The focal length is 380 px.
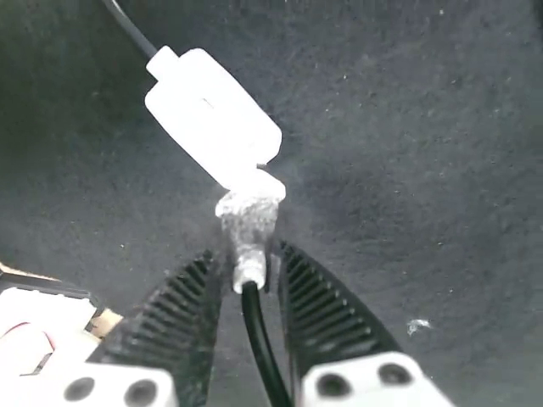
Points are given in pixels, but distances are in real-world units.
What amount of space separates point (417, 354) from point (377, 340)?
0.164 metres

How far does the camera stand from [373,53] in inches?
5.72

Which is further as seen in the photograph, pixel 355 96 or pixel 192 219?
pixel 192 219

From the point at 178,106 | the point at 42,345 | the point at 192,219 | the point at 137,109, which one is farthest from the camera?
the point at 42,345

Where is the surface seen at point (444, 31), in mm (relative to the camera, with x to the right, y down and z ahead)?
(64, -60, 139)

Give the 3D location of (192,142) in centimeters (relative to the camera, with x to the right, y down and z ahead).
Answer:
(-2.7, -2.1, 14.2)

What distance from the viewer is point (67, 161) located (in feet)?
0.595

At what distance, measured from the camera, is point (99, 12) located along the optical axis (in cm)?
14.7

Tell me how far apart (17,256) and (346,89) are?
0.645 feet

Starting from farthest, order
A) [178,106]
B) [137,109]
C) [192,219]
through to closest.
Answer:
[192,219], [137,109], [178,106]

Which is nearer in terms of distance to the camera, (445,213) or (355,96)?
(355,96)

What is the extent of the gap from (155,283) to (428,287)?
14.6 centimetres

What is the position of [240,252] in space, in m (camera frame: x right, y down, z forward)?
(-0.009, 0.018, 0.126)

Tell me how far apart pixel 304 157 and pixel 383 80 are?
0.044m

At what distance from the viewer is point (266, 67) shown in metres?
0.152

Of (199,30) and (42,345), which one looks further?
(42,345)

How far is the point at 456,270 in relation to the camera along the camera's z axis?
193mm

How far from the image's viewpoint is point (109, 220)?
196 millimetres

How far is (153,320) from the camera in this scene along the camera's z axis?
94 mm

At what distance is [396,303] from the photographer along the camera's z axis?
0.208 meters

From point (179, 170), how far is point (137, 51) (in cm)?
5.3

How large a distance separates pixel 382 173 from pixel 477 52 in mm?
58

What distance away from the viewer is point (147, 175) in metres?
0.182
